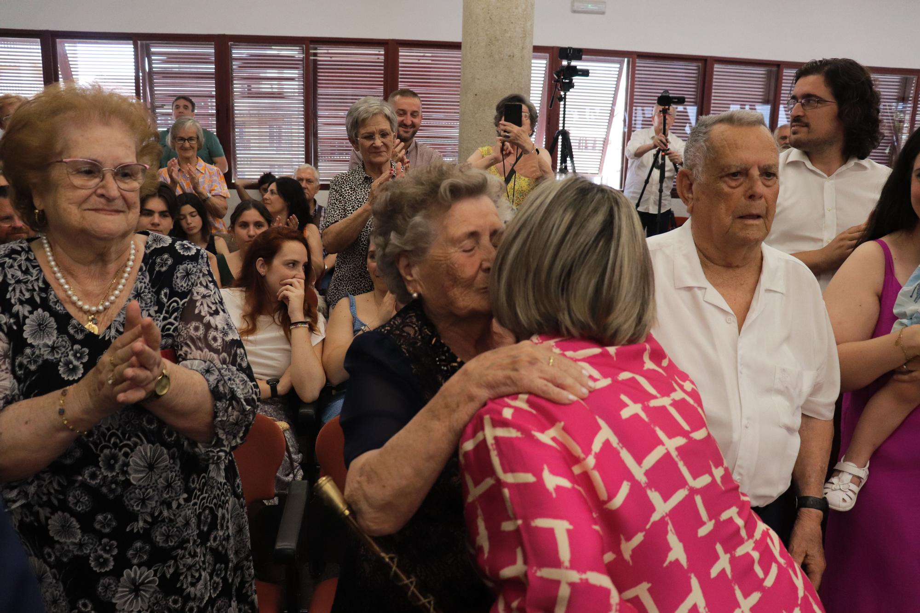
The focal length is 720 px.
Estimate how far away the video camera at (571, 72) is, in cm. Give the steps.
Endpoints: (565, 47), (565, 94)
Real span ~ 33.4 cm
Apparent span = 94 - 47 = 47 px
Distance from the camera = focal length * real span / apparent span = 720 * 33.4 / 47 = 511.7 cm
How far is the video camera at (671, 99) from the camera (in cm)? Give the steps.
Endpoints: (659, 95), (683, 103)
Real span ~ 21.1 cm
Apparent span = sqrt((683 - 659)**2 + (103 - 95)**2) = 25 px
Distance from the camera = focal length * real span / apparent span = 720 * 21.1 / 25 = 607.7 cm
